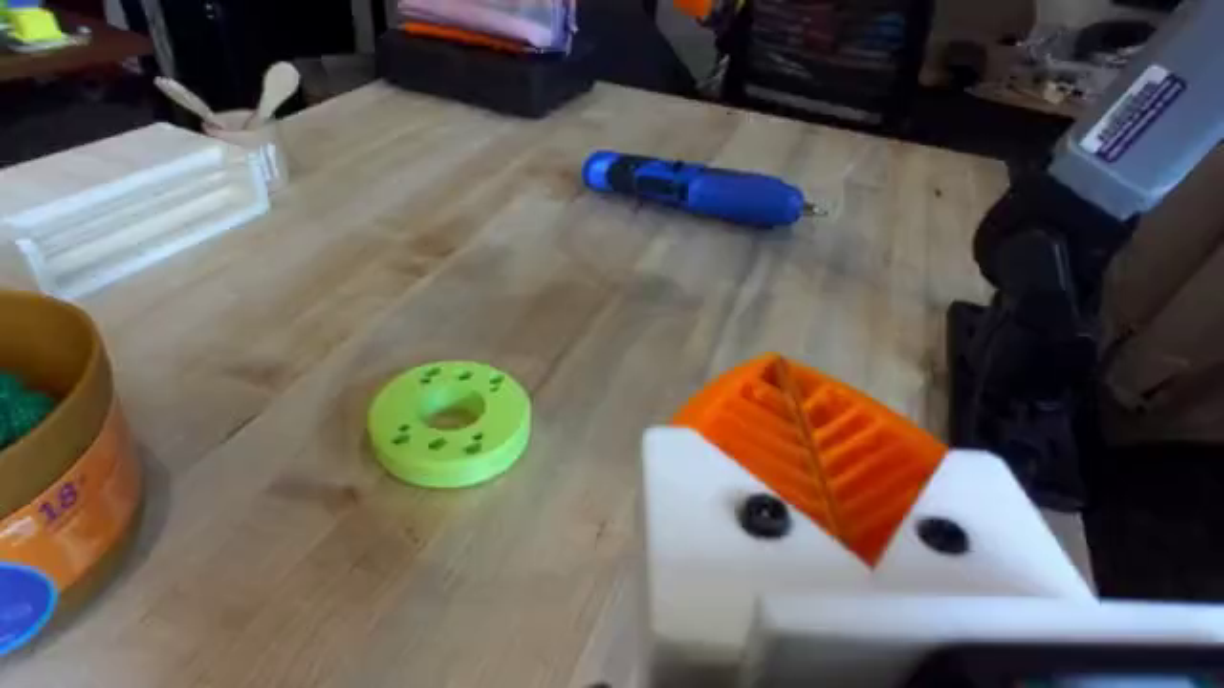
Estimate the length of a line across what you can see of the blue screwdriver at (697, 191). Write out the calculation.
True size ~ 4.8 cm
Opposite edges: (694, 215), (702, 164)
Apparent size = sqrt((702 - 694)**2 + (215 - 164)**2) = 52 px
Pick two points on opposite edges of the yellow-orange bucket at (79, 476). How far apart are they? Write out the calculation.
True size ~ 13.1 cm
Opposite edges: (71, 304), (71, 612)
Apparent size = 612 - 304 = 308 px
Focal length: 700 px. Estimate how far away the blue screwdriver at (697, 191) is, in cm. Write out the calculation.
Distance = focal length * true size / apparent size = 700 * 4.8 / 52 = 64.6 cm
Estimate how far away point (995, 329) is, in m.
0.437
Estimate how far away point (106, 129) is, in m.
2.740
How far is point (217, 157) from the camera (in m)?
0.578
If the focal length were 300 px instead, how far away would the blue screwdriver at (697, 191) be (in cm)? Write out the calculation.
Distance = focal length * true size / apparent size = 300 * 4.8 / 52 = 27.7 cm
